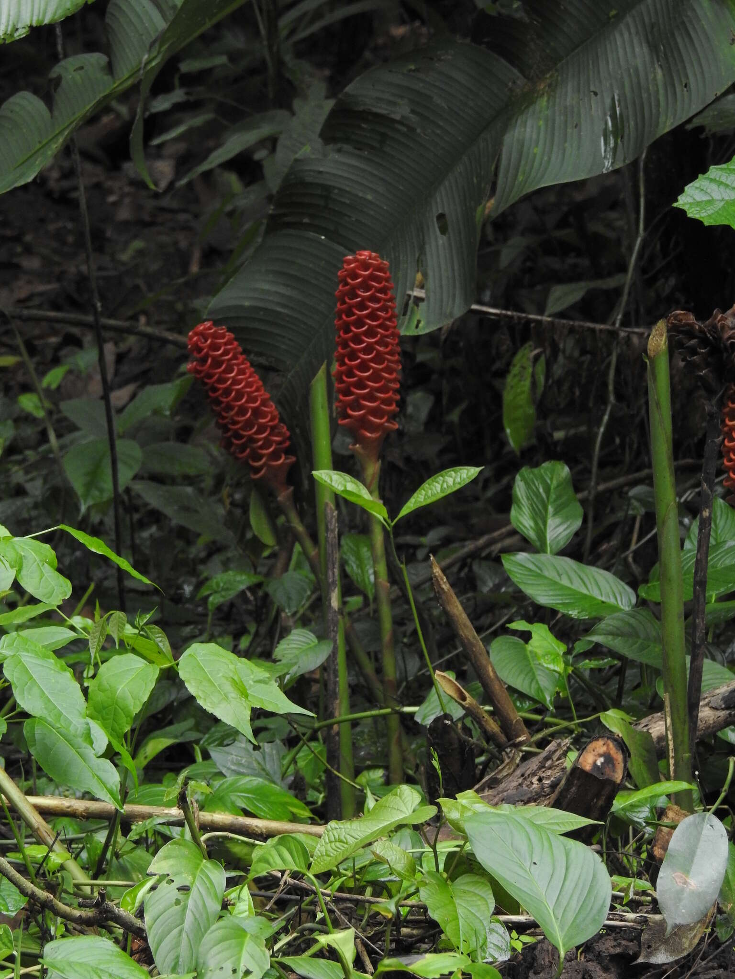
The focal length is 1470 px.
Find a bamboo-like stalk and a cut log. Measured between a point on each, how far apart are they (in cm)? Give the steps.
Bamboo-like stalk: pixel (667, 566), depth ≈ 152.1 cm
Cut log: pixel (592, 782), depth ≈ 145.8 cm
Difference across the image ≈ 22.9 cm
Depth difference = 152.1 − 145.8 = 6.3 cm
Total distance = √(difference across the image² + depth difference²) = √(22.9² + 6.3²) = 23.8 cm
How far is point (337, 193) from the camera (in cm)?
205.8
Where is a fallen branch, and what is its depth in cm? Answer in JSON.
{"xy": [171, 817], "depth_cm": 149.6}
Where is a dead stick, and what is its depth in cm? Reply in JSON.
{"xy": [333, 661], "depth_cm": 171.0}
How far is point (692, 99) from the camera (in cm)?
193.3
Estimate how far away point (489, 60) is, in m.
2.074
